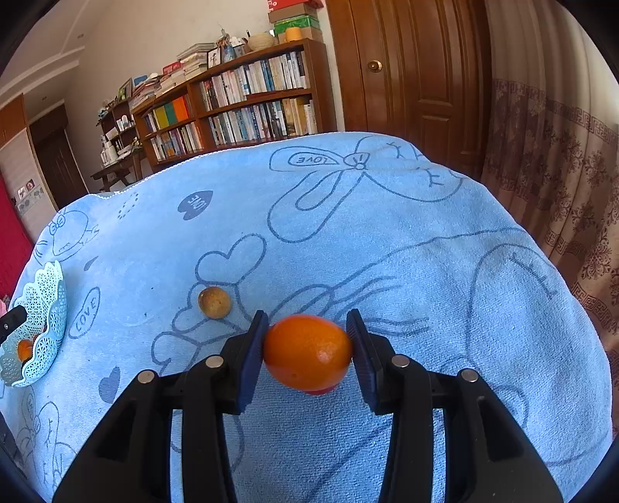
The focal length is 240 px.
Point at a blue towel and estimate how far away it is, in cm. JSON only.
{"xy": [387, 252], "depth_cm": 20.2}
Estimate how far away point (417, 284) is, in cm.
17.2
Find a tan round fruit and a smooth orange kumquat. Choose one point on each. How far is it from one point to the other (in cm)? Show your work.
Tan round fruit: at (215, 302), depth ~ 16.9 cm
Smooth orange kumquat: at (307, 352), depth ~ 9.4 cm
Difference across the image ~ 7.0 cm
Depth difference = 16.9 - 9.4 = 7.5 cm
Total distance = sqrt(difference across the image**2 + depth difference**2) = sqrt(7.0**2 + 7.5**2) = 10.3 cm
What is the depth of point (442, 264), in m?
0.174
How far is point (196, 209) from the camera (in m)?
0.319
